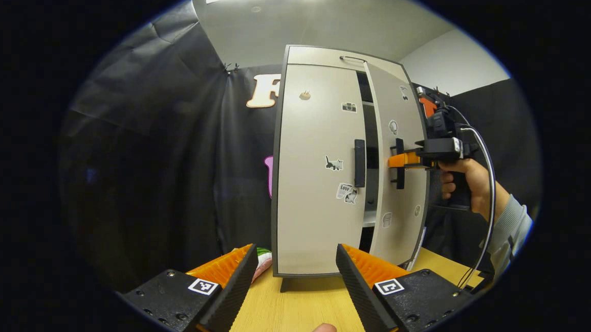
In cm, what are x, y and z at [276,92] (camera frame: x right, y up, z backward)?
(-11.5, 49.3, -87.3)

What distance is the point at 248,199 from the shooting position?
33.54 inches

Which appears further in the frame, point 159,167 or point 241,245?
point 241,245

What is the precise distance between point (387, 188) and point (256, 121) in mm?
771

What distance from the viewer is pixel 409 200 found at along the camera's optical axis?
1.176ft

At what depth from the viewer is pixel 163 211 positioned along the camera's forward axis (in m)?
0.431

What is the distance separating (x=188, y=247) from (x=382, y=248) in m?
0.752

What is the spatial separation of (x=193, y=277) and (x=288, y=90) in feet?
1.726

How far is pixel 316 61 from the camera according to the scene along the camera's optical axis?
0.479 metres

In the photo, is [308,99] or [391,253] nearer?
[391,253]

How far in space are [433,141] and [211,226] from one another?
989 millimetres

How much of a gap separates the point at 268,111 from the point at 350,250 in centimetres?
89.2

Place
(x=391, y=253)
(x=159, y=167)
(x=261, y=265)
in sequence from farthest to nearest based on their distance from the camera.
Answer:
1. (x=261, y=265)
2. (x=159, y=167)
3. (x=391, y=253)

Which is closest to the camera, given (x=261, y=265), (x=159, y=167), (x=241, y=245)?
(x=159, y=167)

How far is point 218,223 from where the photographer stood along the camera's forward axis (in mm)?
831

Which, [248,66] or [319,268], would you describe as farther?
[248,66]

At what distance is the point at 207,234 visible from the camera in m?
0.708

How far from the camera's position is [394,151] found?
1.086 feet

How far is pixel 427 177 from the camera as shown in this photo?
0.403 m

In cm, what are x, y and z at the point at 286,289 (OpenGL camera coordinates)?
(-3.7, -54.8, -46.8)

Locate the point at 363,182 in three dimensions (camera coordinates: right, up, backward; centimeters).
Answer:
(18.0, -4.7, -40.4)

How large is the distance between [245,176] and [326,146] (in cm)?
55.9

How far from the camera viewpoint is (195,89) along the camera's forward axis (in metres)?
0.570
